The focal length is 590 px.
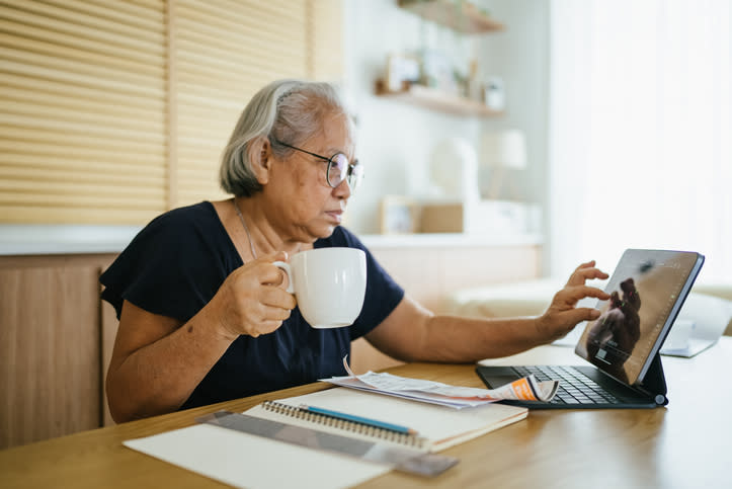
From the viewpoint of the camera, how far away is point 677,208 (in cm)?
331

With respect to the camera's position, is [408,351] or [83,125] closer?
[408,351]

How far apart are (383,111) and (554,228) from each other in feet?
4.52

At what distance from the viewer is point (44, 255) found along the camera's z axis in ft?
4.93

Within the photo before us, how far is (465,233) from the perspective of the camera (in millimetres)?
3234

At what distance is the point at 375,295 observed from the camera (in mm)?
1353

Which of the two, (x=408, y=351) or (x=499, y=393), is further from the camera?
(x=408, y=351)

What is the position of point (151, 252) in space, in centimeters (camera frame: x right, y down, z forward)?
(-40, 2, 109)

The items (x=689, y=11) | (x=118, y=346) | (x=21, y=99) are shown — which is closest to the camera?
(x=118, y=346)

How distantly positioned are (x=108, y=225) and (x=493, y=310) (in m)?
1.42

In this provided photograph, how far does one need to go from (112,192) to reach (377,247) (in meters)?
1.01

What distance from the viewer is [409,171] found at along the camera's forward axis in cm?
361

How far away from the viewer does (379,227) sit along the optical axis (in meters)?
3.35

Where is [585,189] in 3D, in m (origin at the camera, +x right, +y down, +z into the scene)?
(1.38, -0.34, 3.68)

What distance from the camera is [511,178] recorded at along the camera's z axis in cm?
415

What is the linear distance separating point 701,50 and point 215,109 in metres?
2.65

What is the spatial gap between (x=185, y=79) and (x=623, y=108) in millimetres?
2588

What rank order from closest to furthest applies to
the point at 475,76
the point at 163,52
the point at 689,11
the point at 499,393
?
the point at 499,393 → the point at 163,52 → the point at 689,11 → the point at 475,76

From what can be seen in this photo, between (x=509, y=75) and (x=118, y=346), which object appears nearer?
(x=118, y=346)

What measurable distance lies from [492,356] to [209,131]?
5.32ft

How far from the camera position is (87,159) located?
1.97 meters

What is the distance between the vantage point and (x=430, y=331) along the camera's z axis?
1.28 meters

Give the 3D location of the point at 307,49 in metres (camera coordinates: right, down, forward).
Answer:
(-0.28, -0.92, 2.77)
